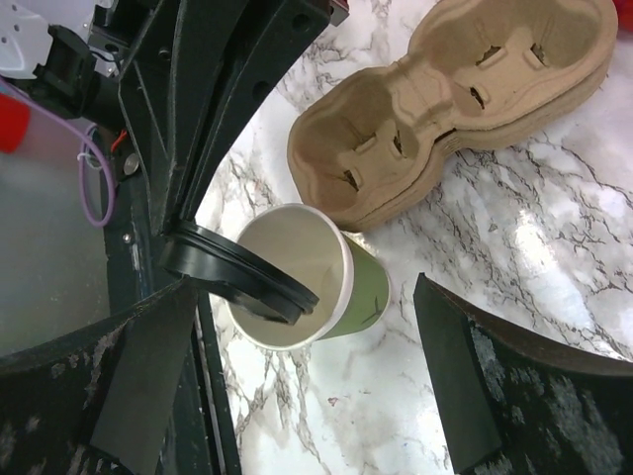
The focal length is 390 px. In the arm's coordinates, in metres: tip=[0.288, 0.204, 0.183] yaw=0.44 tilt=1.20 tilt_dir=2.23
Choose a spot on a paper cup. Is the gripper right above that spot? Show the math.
Paper cup: at (293, 237)
Going straight down, the gripper lands at: (419, 318)
Error right in the picture ≈ -0.052 m
Error up in the picture ≈ 0.048 m
Picture right, in the arm's axes = (cos(yaw), sin(yaw)) = (cos(0.44), sin(0.44)) = (0.905, 0.426)
Picture up, in the arm's axes = (-sin(yaw), cos(yaw)) = (-0.426, 0.905)
Move = error right × picture right + error up × picture up = -0.052 × (0.905, 0.426) + 0.048 × (-0.426, 0.905) = (-0.068, 0.021) m
New position = tip + move = (0.288, 0.204) + (-0.068, 0.021) = (0.220, 0.225) m
Length of the move = √((-0.068)² + 0.021²) = 0.071 m
Lined up (within 0.02 m)? 0.071 ≥ 0.02, so no
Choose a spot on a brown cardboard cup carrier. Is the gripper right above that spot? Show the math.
Brown cardboard cup carrier: at (491, 69)
Going straight down, the gripper lands at: (419, 318)
Error right in the picture ≈ 0.074 m
Error up in the picture ≈ 0.170 m
Picture right, in the arm's axes = (cos(yaw), sin(yaw)) = (cos(0.44), sin(0.44)) = (0.905, 0.426)
Picture up, in the arm's axes = (-sin(yaw), cos(yaw)) = (-0.426, 0.905)
Move = error right × picture right + error up × picture up = 0.074 × (0.905, 0.426) + 0.170 × (-0.426, 0.905) = (-0.005, 0.185) m
New position = tip + move = (0.288, 0.204) + (-0.005, 0.185) = (0.283, 0.389) m
Length of the move = √((-0.005)² + 0.185²) = 0.185 m
Lined up (within 0.02 m)? 0.185 ≥ 0.02, so no
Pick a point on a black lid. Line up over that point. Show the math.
Black lid: at (225, 269)
Going straight down, the gripper lands at: (419, 318)
Error right in the picture ≈ -0.038 m
Error up in the picture ≈ 0.011 m
Picture right, in the arm's axes = (cos(yaw), sin(yaw)) = (cos(0.44), sin(0.44)) = (0.905, 0.426)
Picture up, in the arm's axes = (-sin(yaw), cos(yaw)) = (-0.426, 0.905)
Move = error right × picture right + error up × picture up = -0.038 × (0.905, 0.426) + 0.011 × (-0.426, 0.905) = (-0.039, -0.006) m
New position = tip + move = (0.288, 0.204) + (-0.039, -0.006) = (0.249, 0.198) m
Length of the move = √((-0.039)² + (-0.006)²) = 0.039 m
Already lined up (within 0.02 m)? 0.039 ≥ 0.02, so no
